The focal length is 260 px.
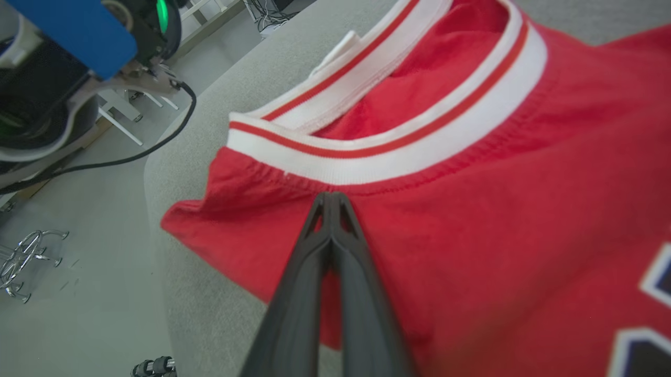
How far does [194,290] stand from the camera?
143mm

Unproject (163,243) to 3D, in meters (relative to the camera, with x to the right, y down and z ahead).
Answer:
(-0.116, 0.039, 0.174)

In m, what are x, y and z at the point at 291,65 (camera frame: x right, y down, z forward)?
(-0.040, -0.116, 0.245)

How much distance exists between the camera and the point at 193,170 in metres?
0.21

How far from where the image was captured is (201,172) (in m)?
0.20

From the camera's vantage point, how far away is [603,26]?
0.13m

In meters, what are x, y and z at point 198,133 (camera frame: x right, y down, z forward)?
(-0.125, -0.049, 0.237)

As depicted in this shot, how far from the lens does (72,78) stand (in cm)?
10.3

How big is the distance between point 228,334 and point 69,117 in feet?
0.41

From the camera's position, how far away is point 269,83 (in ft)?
0.79

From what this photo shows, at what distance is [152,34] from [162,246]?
132mm

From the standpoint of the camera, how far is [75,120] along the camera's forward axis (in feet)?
0.38

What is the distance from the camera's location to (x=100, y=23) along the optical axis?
0.09m

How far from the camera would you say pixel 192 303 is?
139 mm
